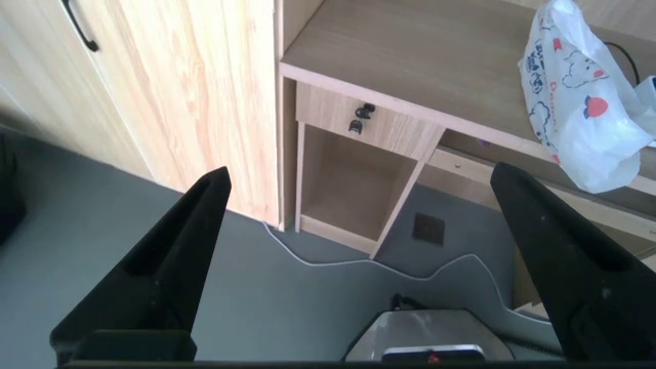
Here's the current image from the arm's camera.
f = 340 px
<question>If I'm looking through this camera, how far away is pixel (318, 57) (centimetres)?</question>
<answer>The depth is 57.8 cm.</answer>
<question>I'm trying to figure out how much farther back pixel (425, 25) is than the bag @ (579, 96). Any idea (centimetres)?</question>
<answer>23.9 cm more distance.</answer>
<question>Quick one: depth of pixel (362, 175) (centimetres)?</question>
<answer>I'd say 113.4 cm.</answer>
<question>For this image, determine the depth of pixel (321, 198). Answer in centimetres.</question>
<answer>106.5 cm, roughly.</answer>
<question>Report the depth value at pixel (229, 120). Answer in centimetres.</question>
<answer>Roughly 72.0 cm.</answer>
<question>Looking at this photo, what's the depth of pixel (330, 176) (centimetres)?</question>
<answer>Its depth is about 111.5 cm.</answer>
